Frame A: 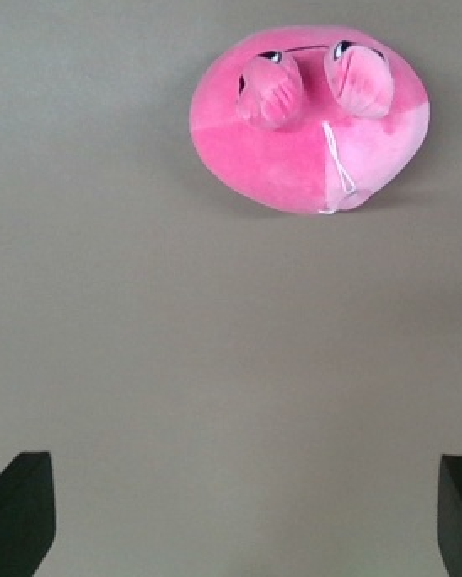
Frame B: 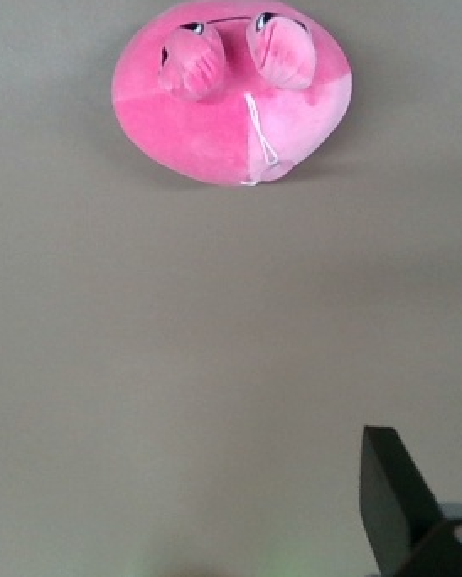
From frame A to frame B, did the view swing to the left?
no
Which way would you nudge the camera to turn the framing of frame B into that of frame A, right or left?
left
